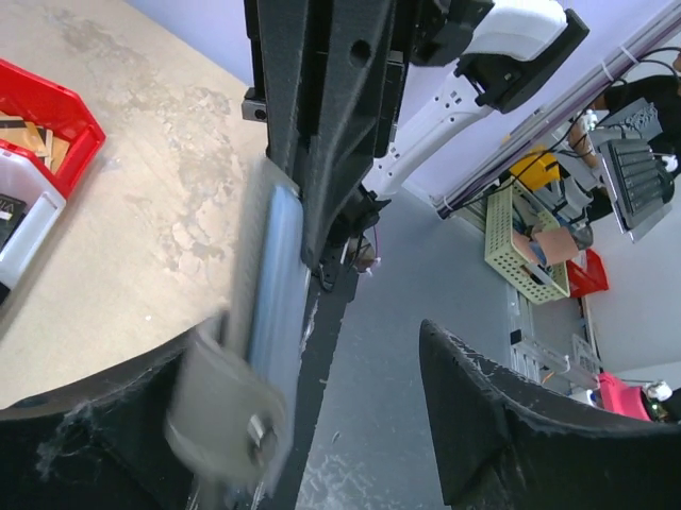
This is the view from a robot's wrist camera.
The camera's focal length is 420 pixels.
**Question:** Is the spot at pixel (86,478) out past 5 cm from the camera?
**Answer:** Yep.

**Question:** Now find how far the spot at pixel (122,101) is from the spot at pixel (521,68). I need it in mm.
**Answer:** About 567 mm.

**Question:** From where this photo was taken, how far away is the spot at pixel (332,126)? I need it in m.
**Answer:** Looks like 0.150 m.

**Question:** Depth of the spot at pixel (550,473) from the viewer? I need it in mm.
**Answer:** Close to 57 mm.

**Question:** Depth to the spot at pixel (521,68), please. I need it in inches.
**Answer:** The camera is 17.9 in from the spot at pixel (521,68).

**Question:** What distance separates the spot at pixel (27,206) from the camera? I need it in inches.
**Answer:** 18.2 in.

